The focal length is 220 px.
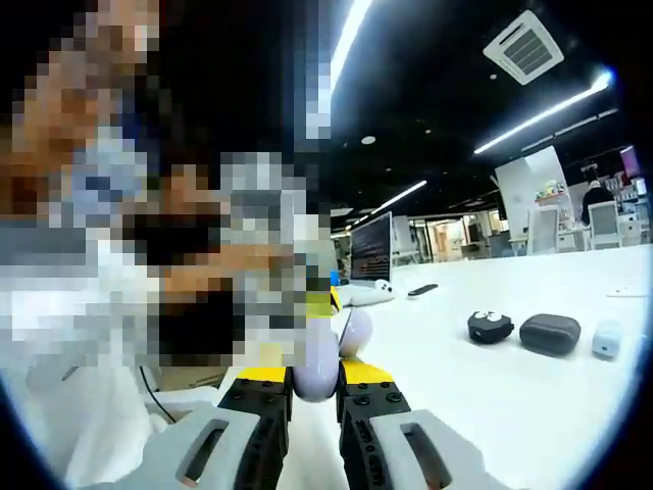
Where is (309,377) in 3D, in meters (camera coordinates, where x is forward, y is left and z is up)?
(0.085, 0.004, -0.053)

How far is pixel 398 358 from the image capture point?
0.242m

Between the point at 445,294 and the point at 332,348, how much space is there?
20.38 inches

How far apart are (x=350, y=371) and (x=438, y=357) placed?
0.194 metres

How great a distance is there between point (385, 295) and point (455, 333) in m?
0.313

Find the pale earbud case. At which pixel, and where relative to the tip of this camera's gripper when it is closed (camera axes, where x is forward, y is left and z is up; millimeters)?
[318,357], offset (-38, 11, 11)

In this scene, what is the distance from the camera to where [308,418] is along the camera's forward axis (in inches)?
6.20

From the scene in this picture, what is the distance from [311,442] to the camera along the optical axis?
123 millimetres

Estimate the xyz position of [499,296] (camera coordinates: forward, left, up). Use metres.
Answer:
(0.339, -0.392, -0.083)

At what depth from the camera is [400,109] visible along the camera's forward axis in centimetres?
214.9

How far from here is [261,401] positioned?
6.5 cm

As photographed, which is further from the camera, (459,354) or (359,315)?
(459,354)

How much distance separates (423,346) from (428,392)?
10.8cm

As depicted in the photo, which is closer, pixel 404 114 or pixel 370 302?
pixel 370 302

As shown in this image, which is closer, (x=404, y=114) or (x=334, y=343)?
(x=334, y=343)

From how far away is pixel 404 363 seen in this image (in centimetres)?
22.5

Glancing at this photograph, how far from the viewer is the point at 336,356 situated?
0.094 m

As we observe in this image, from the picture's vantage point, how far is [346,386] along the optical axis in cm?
7.6
